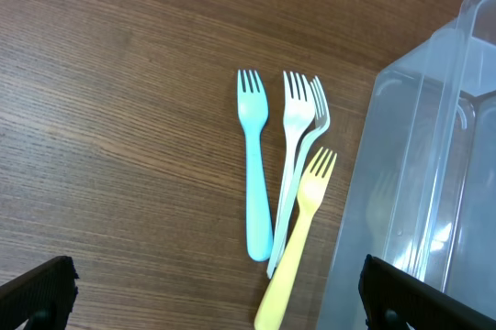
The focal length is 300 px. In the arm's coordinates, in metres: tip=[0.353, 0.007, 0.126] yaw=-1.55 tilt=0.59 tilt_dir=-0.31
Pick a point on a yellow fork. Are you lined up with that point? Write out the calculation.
Yellow fork: at (317, 172)
Where the gripper would land: (180, 226)
Gap right in the image ≈ 0.116 m
Gap up in the image ≈ 0.044 m
Image right, in the arm's axes = (cos(yaw), sin(yaw)) = (cos(-1.55), sin(-1.55)) = (0.021, -1.000)
Image up, in the arm's axes = (-sin(yaw), cos(yaw)) = (1.000, 0.021)
Move = gap right × image right + gap up × image up = 0.116 × (0.021, -1.000) + 0.044 × (1.000, 0.021) = (0.046, -0.115) m
Target = tip + move = (0.353, 0.007) + (0.046, -0.115) = (0.399, -0.108) m
Distance to move = √(0.046² + (-0.115)²) = 0.124 m
Lined up (within 0.02 m)? 0.124 ≥ 0.02, so no
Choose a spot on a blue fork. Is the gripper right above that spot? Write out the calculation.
Blue fork: at (252, 100)
Where the gripper would land: (180, 226)
Gap right in the image ≈ 0.055 m
Gap up in the image ≈ 0.101 m
Image right, in the arm's axes = (cos(yaw), sin(yaw)) = (cos(-1.55), sin(-1.55)) = (0.021, -1.000)
Image up, in the arm's axes = (-sin(yaw), cos(yaw)) = (1.000, 0.021)
Move = gap right × image right + gap up × image up = 0.055 × (0.021, -1.000) + 0.101 × (1.000, 0.021) = (0.102, -0.053) m
Target = tip + move = (0.353, 0.007) + (0.102, -0.053) = (0.455, -0.046) m
Distance to move = √(0.102² + (-0.053)²) = 0.115 m
Lined up (within 0.02 m)? 0.115 ≥ 0.02, so no
